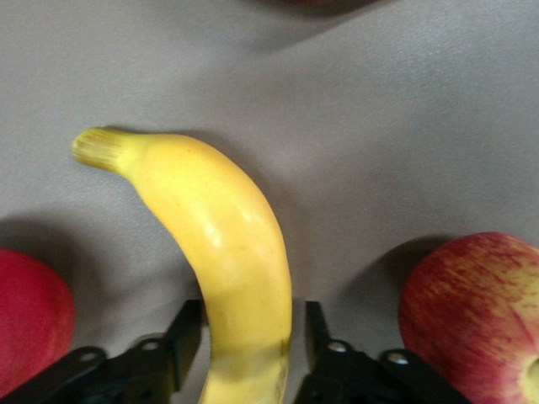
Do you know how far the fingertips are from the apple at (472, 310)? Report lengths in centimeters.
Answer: 9.9
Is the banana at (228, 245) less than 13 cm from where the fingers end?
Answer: yes
